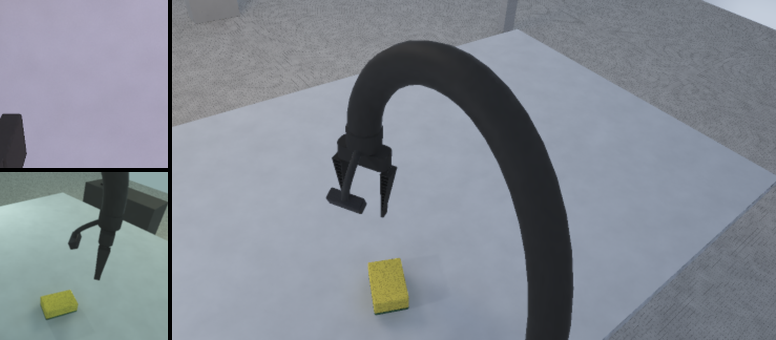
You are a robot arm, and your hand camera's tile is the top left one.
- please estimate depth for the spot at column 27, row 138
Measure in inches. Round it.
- ~10 in
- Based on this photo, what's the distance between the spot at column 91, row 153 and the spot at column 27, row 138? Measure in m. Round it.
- ~0.05 m
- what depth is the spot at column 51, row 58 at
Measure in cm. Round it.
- ~21 cm
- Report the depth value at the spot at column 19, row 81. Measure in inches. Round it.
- ~9 in
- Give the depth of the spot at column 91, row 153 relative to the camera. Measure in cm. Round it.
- ~26 cm
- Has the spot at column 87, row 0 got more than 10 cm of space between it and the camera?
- Yep
